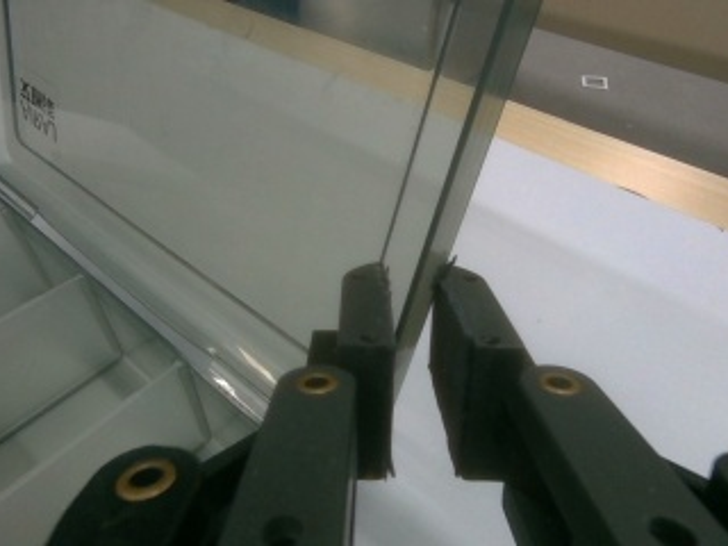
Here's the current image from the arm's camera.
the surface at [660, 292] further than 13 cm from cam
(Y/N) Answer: Y
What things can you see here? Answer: A dark gripper, a clear plastic box with compartments and an open lid, a white surface and a light wooden edge.
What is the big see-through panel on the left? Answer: A clear plastic lid
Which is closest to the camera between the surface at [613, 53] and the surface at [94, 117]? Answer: The surface at [94, 117]
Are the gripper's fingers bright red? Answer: No, they're black or dark grey.
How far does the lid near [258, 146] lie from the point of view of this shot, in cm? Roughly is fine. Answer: About 12 cm
